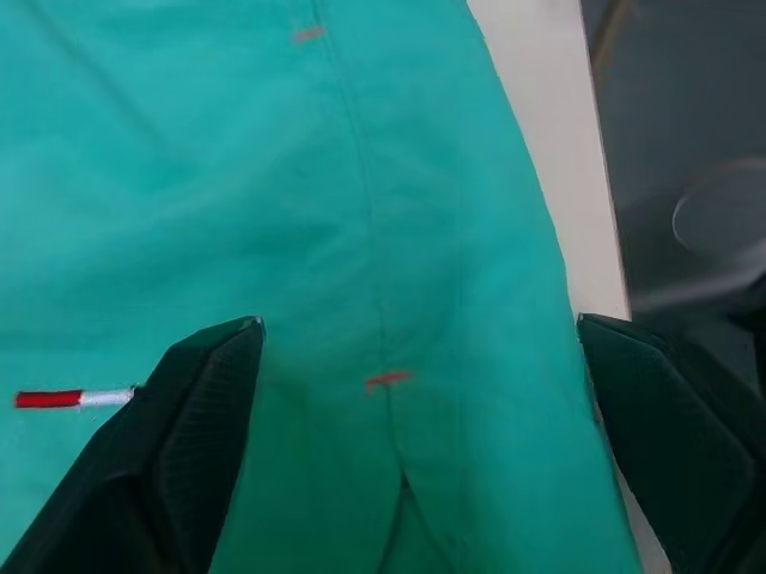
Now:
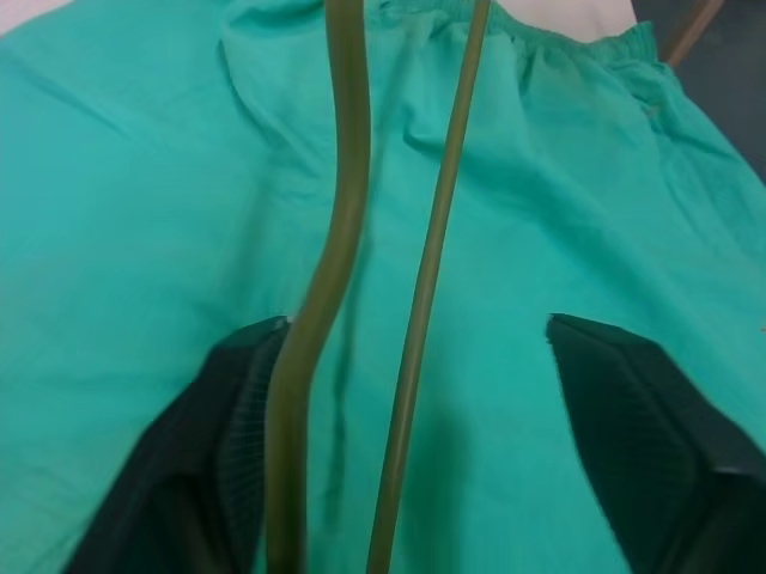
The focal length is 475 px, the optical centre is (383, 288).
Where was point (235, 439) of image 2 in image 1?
on the gripper
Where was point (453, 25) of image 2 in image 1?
out of view
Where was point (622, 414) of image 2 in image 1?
on the gripper
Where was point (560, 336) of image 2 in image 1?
on the gripper
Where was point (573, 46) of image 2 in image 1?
out of view
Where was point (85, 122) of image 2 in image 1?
out of view
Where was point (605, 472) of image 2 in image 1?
on the gripper
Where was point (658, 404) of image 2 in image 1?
on the gripper
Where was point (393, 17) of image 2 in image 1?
out of view
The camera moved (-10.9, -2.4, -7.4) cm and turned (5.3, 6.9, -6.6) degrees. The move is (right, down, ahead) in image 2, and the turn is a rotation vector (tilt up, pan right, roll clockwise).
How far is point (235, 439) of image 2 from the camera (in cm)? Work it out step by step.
Same point in image 1: it moves with the camera, so can't triangulate
Depth ≈ 6.7 cm
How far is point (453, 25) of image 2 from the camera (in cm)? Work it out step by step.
Same point in image 1: out of view, so can't triangulate
Depth ≈ 27.1 cm
